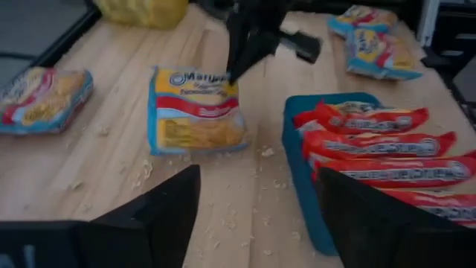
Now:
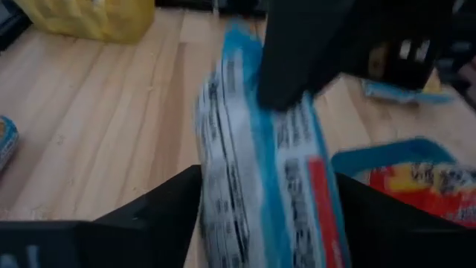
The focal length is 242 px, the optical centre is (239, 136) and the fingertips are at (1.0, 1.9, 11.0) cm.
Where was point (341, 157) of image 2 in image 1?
[296, 99]
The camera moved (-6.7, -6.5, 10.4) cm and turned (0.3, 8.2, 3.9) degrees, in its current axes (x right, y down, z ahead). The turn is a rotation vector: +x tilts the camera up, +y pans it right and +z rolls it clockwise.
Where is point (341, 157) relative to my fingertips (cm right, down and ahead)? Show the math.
In image 1: (296, 99)
Lens distortion: small
Corrected for the turn = (296, 99) rotated by (-0.3, -8.2, -3.9) degrees = (258, 99)
Parallax in x = 258 - 341 = -83 px
Pixels from centre = 258 - 239 = 19 px
Depth = (focal length * move right - pixels from centre * move ahead) / parallax = (242 * (-6.7) - 19 * 10.4) / (-83) = (-1621.4 - 197.6) / (-83) = -1819 / (-83) = 21.9 cm
Right of the camera = (x - centre x) * depth / focal length = (341 - 239) * 21.9 / 242 = 9.2 cm
Down from the camera = (y - centre y) * depth / focal length = (157 - 136) * 21.9 / 242 = 1.9 cm
From the fingertips = (right, down, depth) - fingertips = (9.2, 1.9, 21.9) - (1.0, 1.9, 11.0) = (8.2, 0.0, 10.9) cm
Would the fingertips close on that exact spot? no
